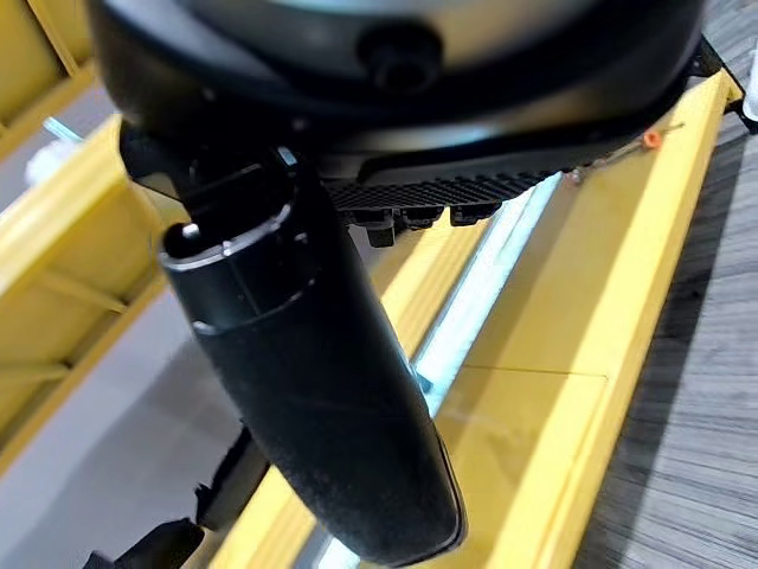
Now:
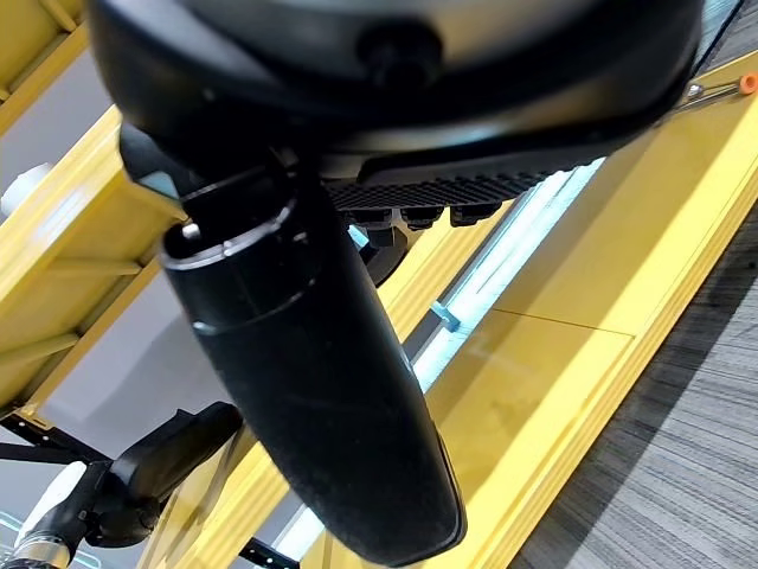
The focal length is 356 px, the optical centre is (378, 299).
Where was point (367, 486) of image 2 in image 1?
on the gripper
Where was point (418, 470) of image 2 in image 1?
on the gripper
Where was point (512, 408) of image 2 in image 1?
[503, 471]
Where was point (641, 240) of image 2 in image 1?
[591, 281]
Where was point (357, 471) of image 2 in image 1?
on the gripper
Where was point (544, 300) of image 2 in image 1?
[513, 350]
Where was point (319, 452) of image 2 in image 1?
on the gripper
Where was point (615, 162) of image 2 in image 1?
[550, 216]
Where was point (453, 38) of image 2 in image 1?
on the gripper
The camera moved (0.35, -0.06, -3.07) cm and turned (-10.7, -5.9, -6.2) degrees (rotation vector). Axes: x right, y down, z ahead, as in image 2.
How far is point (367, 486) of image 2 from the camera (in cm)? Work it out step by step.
In image 1: it moves with the camera, so can't triangulate
Depth by eye ≈ 7.5 cm
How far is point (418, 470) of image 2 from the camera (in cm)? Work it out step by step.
In image 1: it moves with the camera, so can't triangulate
Depth by eye ≈ 7.8 cm
